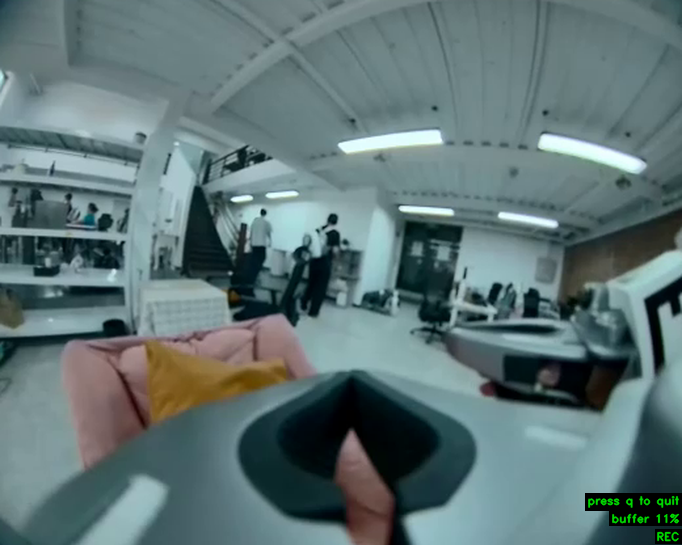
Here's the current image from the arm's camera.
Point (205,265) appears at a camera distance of 4.01m.
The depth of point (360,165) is 3.38m.
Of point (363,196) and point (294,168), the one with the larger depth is point (363,196).
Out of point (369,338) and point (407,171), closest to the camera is point (369,338).
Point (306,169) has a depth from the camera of 3.38m.
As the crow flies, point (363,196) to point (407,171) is 1.11m.
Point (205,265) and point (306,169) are 3.07m apart.
